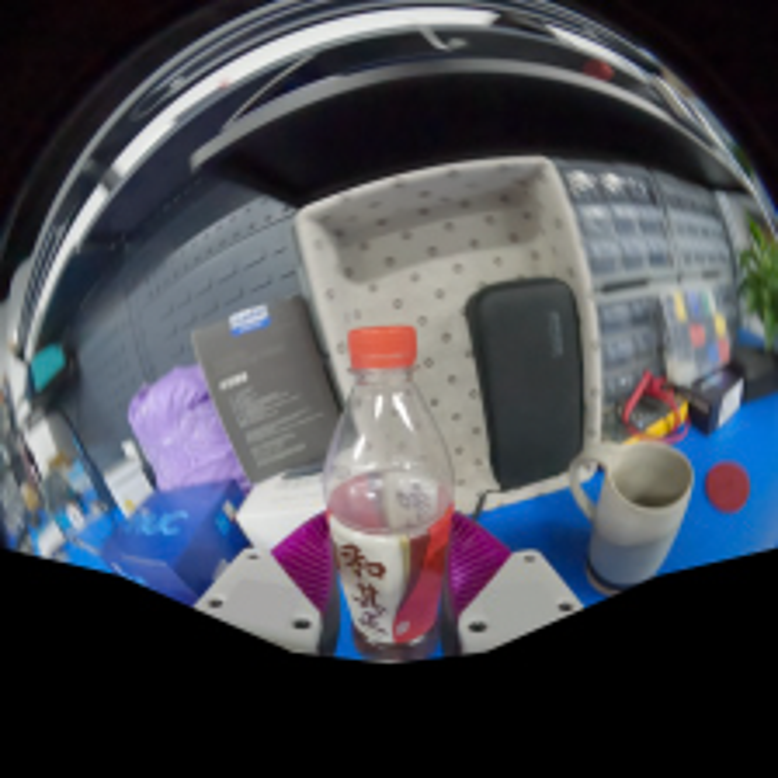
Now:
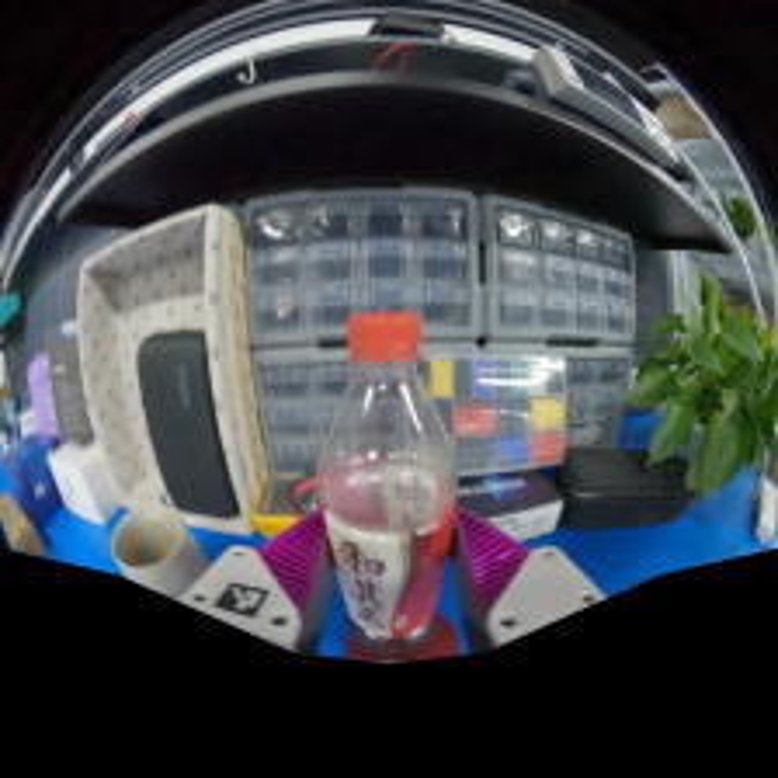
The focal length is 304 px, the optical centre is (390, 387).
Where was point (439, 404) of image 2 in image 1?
[683, 325]
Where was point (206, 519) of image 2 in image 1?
[548, 481]
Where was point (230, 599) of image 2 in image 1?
on the gripper
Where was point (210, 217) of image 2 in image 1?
[547, 165]
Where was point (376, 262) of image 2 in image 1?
[621, 221]
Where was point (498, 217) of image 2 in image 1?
[663, 189]
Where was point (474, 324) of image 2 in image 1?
[675, 266]
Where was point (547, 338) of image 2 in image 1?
[702, 274]
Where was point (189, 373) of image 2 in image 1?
[560, 319]
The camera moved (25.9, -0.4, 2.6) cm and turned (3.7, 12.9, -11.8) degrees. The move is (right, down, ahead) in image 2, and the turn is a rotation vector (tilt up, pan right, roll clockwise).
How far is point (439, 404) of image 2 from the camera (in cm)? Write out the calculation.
In image 1: (683, 325)
Lens distortion: too large to triangulate
Estimated depth ≈ 27.1 cm
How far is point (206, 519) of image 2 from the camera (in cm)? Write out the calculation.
In image 1: (548, 481)
Lens distortion: too large to triangulate
Estimated depth ≈ 24.8 cm
